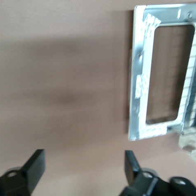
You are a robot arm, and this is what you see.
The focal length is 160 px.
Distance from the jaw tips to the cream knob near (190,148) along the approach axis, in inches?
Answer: 9.1 in.
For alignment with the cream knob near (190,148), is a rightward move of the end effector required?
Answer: Yes.
